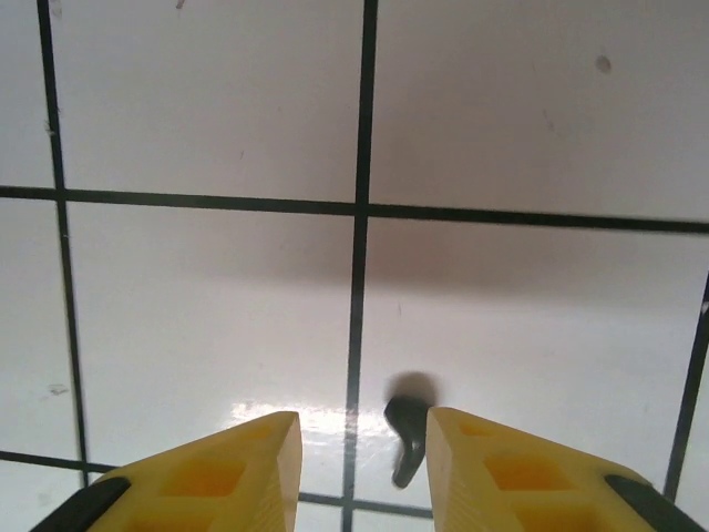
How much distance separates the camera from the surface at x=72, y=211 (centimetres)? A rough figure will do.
It's roughly 14 centimetres from the lens.
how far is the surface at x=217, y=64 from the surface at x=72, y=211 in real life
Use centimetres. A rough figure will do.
Best guess: 7 centimetres.
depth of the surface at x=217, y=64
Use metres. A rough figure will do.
0.13 metres or so.
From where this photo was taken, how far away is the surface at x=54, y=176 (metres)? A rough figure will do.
The depth is 0.14 metres.
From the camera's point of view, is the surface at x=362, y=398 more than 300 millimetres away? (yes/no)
No
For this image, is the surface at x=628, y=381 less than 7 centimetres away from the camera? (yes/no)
No
